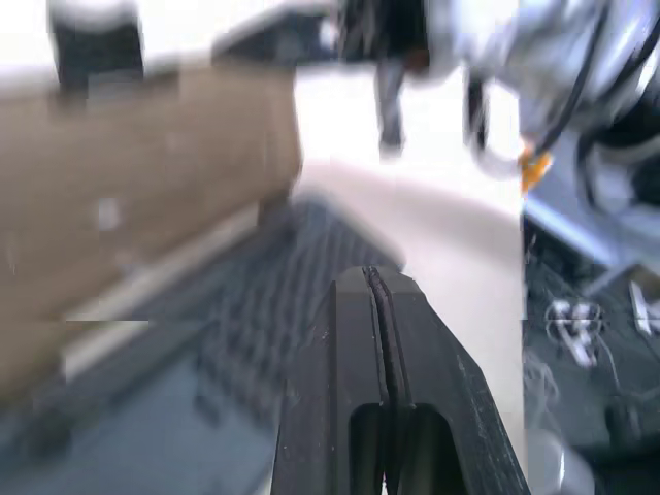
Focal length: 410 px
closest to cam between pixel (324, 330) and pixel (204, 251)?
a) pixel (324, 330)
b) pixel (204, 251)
a
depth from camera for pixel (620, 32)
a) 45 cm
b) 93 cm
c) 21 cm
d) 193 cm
c
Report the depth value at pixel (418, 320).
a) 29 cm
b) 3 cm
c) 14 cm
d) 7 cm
d
